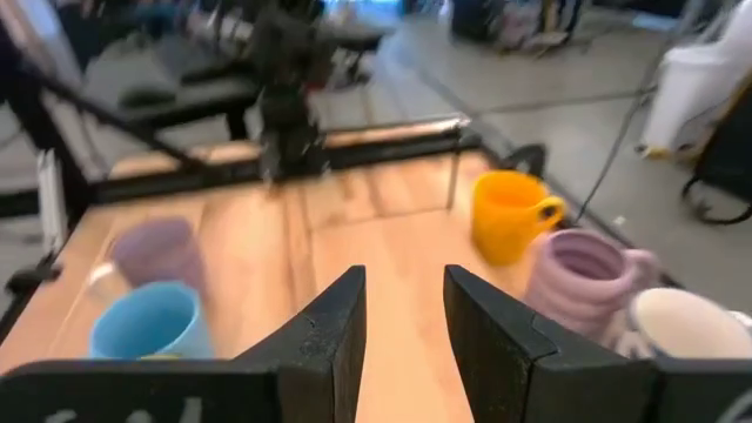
Q: To have my jaws aim straight at the blue mug at pixel (153, 323), which way in my camera view: up or down? Use a full sentence.
A: Seen from the hand camera, aiming at the blue mug at pixel (153, 323) calls for a shift down.
Q: Camera view: the blue mug at pixel (153, 323) left or right of the gripper? Use a full sentence.
A: The blue mug at pixel (153, 323) lies to the gripper's left.
Q: How far does the hand have to reach forward to get level with the orange mug at pixel (518, 212)? No need to be exact. Use a full sentence.
A: The approach-axis offset between the TCP and the orange mug at pixel (518, 212) is 325 millimetres.
Q: Is the fingertip distance to the lavender mug at pixel (593, 270) shorter than 200 millimetres? Return a boolean.
A: False
